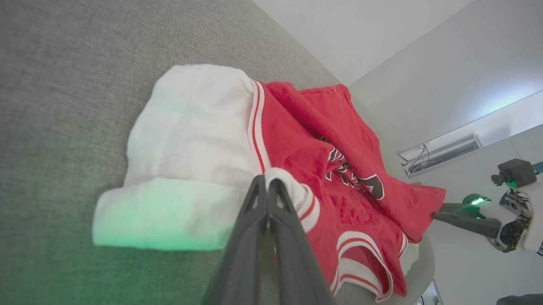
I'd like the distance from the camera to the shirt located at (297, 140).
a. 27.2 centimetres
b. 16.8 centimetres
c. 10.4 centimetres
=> b
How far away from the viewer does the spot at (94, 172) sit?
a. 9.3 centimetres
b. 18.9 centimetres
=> a
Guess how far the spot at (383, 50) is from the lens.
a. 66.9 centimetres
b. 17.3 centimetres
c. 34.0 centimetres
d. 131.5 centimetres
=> a
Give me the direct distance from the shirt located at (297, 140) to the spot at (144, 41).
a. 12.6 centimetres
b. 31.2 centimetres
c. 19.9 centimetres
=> a
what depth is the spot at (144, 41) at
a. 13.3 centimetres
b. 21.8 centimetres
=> a
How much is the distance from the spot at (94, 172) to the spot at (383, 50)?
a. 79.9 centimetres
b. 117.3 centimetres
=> a
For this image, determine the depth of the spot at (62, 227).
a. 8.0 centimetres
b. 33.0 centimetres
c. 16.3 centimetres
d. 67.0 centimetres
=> a
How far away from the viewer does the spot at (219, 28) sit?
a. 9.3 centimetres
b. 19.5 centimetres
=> b
